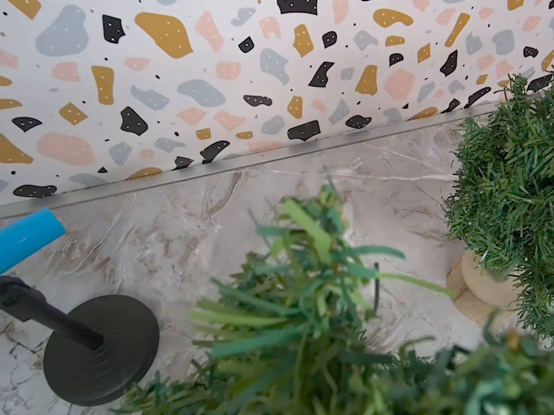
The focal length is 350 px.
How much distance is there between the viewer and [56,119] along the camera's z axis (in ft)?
1.561

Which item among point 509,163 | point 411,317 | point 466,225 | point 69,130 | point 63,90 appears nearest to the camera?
point 509,163

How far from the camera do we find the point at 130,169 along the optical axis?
1.838ft

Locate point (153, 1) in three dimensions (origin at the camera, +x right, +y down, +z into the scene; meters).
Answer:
(-0.121, -0.197, 0.404)

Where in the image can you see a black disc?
[105, 353]

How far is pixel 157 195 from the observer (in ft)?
1.793

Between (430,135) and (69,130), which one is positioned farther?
(430,135)

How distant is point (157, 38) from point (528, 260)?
0.440 m

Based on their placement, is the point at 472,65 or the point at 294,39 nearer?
the point at 294,39

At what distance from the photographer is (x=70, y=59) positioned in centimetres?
42.8

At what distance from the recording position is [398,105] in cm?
60.2

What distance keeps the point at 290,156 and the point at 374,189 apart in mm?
147

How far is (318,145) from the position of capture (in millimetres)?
592

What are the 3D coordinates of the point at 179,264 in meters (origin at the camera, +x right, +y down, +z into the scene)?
(-0.121, 0.072, 0.483)

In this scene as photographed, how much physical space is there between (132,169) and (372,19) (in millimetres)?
394

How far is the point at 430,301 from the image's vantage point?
427 millimetres

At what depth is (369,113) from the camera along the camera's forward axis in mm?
599

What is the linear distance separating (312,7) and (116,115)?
0.904ft
